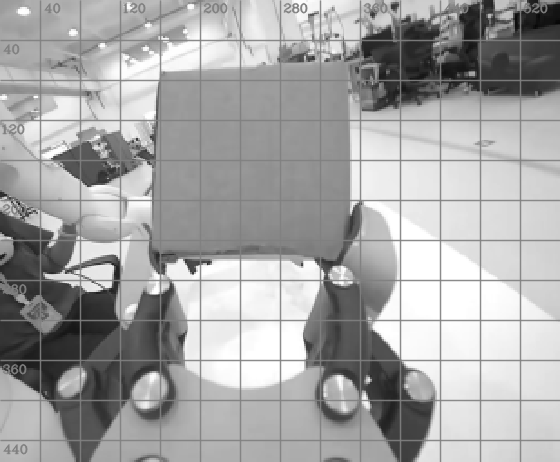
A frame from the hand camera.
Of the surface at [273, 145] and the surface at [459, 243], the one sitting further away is the surface at [459, 243].
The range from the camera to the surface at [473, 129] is two hundred eighteen centimetres.
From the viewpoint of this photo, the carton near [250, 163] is ten centimetres away.
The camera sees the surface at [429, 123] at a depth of two hundred sixty-three centimetres.
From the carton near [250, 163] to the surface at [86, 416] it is nine centimetres.
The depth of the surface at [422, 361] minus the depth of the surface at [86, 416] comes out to thirty-three centimetres.
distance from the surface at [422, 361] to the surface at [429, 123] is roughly two hundred ninety-four centimetres
